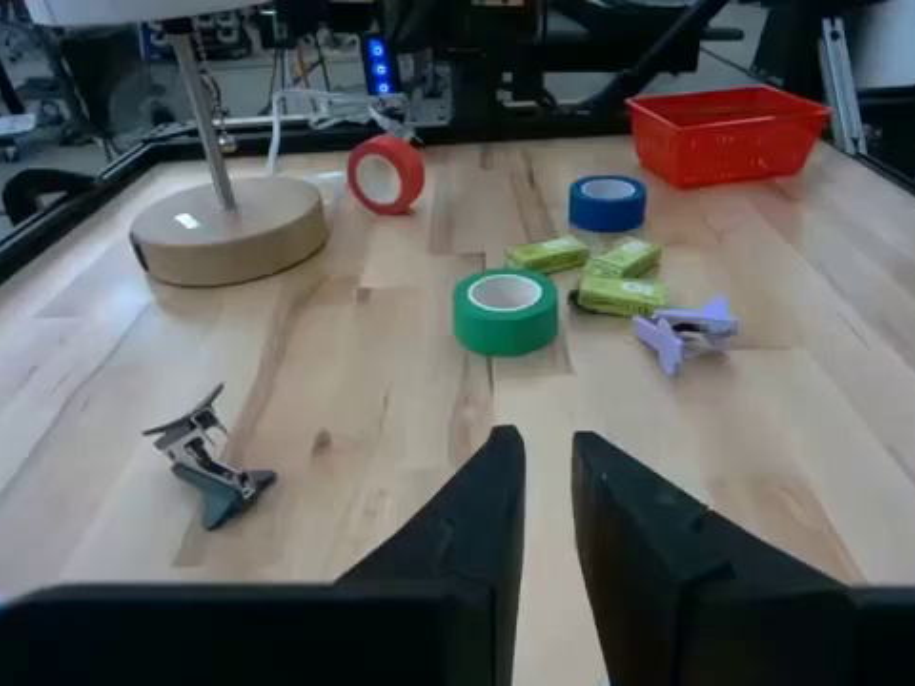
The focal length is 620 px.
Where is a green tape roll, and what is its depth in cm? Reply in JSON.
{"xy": [506, 302], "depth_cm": 41.6}
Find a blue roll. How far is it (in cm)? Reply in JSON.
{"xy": [607, 197], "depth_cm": 54.1}
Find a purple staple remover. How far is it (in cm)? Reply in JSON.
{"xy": [708, 324], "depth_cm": 38.1}
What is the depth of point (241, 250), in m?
0.478
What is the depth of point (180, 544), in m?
0.287
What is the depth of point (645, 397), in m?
0.358
